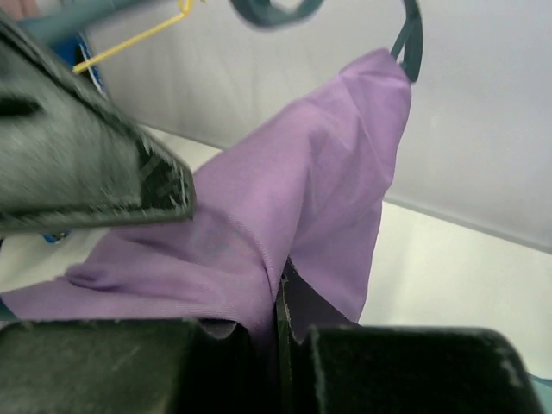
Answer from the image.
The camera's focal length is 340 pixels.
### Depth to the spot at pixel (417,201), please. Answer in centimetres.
65.9

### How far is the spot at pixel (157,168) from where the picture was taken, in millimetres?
74

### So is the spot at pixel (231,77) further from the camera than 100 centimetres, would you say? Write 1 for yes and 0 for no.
0

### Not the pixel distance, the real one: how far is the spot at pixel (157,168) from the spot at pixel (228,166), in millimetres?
64

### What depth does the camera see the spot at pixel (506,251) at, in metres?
0.573

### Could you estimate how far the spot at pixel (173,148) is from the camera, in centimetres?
77.9

